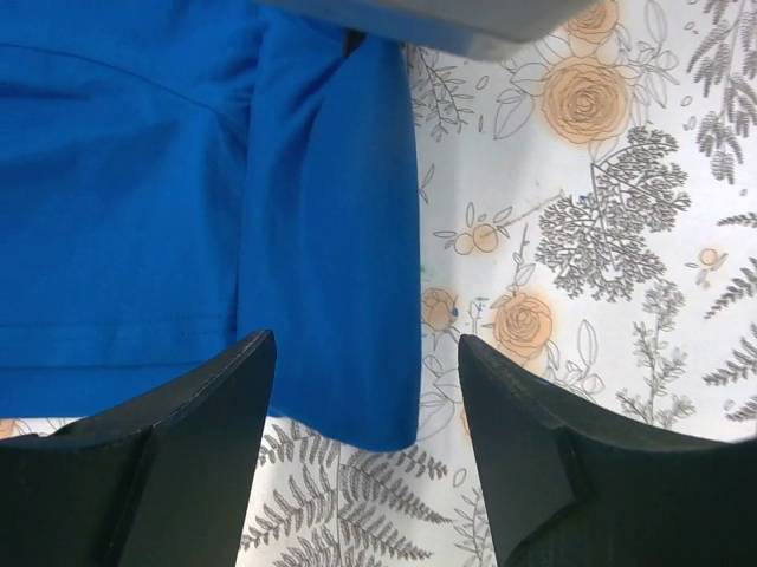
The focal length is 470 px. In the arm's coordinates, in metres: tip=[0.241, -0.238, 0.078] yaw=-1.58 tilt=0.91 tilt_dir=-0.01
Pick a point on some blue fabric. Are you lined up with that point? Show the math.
Blue fabric: pixel (208, 177)
Spot straight below the gripper: (365, 342)
Offset right in the image ≈ -0.067 m
Offset up in the image ≈ 0.065 m
Image right, in the arm's axes = (cos(yaw), sin(yaw)) = (cos(-1.58), sin(-1.58)) = (-0.009, -1.000)
Image up, in the arm's axes = (-sin(yaw), cos(yaw)) = (1.000, -0.009)
Move = offset right · image right + offset up · image up = -0.067 · (-0.009, -1.000) + 0.065 · (1.000, -0.009) = (0.066, 0.066) m
Target = tip + move = (0.241, -0.238) + (0.066, 0.066) = (0.307, -0.172) m
Length of the move = √(0.066² + 0.066²) = 0.093 m
Lined up (within 0.02 m)? 0.093 ≥ 0.02, so no
